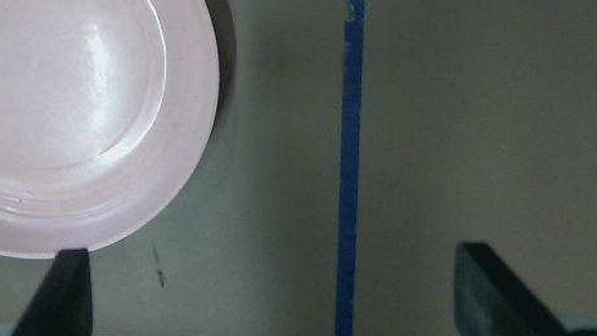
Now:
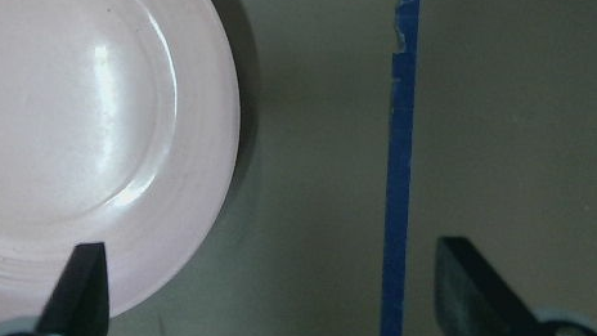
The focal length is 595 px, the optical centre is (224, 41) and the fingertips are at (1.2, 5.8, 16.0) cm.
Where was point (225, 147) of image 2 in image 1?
[207, 101]
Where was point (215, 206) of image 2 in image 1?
[199, 151]
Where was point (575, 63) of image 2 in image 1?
[493, 29]
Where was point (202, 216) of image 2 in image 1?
[188, 159]
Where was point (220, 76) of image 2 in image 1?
[202, 42]
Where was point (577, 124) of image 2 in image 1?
[494, 78]
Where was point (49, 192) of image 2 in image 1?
[58, 142]
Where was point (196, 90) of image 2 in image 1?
[182, 54]
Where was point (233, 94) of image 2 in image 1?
[213, 57]
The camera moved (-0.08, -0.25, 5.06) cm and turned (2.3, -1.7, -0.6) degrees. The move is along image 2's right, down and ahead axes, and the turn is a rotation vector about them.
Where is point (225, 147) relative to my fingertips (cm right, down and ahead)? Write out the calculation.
Same point in image 1: (207, 101)
Lens distortion: small
Without the rotation = (207, 101) rotated by (-2.3, 1.7, 0.6) degrees = (224, 125)
Disparity in y = 125 - 147 = -22 px
Pixels from centre = 125 - 41 = 84 px
Depth = (focal length × move down - pixels from centre × move ahead) / disparity = (595 × (-0.25) - 84 × 5.06) / (-22) = (-148.75 - 425.04) / (-22) = -573.79 / (-22) = 26.1 cm
Right of the camera = (x - centre x) × depth / focal length = (225 - 224) × 26.1 / 595 = 0.0 cm
Down from the camera = (y - centre y) × depth / focal length = (147 - 41) × 26.1 / 595 = 4.6 cm
Offset = (right, down, depth) - fingertips = (0.0, 4.6, 26.1) - (1.2, 5.8, 16.0) = (-1.2, -1.2, 10.1) cm
Would the fingertips close on that exact spot? no
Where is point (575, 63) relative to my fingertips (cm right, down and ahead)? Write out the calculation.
Same point in image 1: (493, 29)
Lens distortion: small
Without the rotation = (493, 29) rotated by (-2.3, 1.7, 0.6) degrees = (515, 56)
Disparity in x = 515 - 575 = -60 px
Pixels from centre = 515 - 224 = 291 px
Depth = (focal length × move right - pixels from centre × move ahead) / disparity = (595 × (-0.08) - 291 × 5.06) / (-60) = (-47.6 - 1472.46) / (-60) = -1520.06 / (-60) = 25.3 cm
Right of the camera = (x - centre x) × depth / focal length = (575 - 224) × 25.3 / 595 = 14.9 cm
Down from the camera = (y - centre y) × depth / focal length = (63 - 41) × 25.3 / 595 = 0.9 cm
Offset = (right, down, depth) - fingertips = (14.9, 0.9, 25.3) - (1.2, 5.8, 16.0) = (13.7, -4.9, 9.3) cm
Would the fingertips close on that exact spot? no
